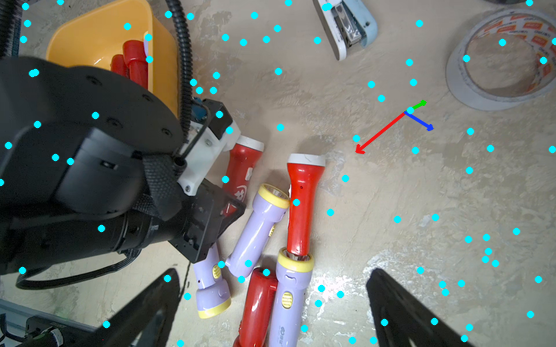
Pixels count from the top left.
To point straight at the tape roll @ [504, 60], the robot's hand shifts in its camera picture up.
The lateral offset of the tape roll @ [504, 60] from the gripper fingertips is 25.7 cm right.
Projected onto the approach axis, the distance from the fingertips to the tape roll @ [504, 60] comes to 18.8 cm.
